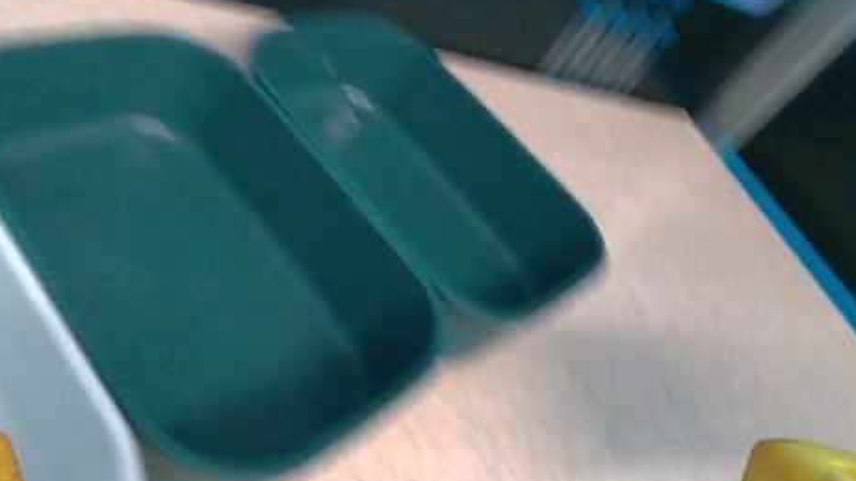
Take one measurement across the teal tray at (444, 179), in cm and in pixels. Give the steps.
Actual size ≈ 24.6 cm
Edges: (308, 17), (551, 300)
Size in pixels = sqrt((551 - 308)^2 + (300 - 17)^2) = 373 px
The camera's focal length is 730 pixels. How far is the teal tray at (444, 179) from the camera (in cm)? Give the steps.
Distance from the camera = focal length * actual size / size in pixels = 730 * 24.6 / 373 = 48.1 cm
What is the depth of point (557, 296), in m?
0.403
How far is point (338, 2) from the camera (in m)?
0.610
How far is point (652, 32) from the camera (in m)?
0.747
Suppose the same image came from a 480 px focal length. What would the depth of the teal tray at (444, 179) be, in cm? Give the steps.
Distance from the camera = focal length * actual size / size in pixels = 480 * 24.6 / 373 = 31.7 cm
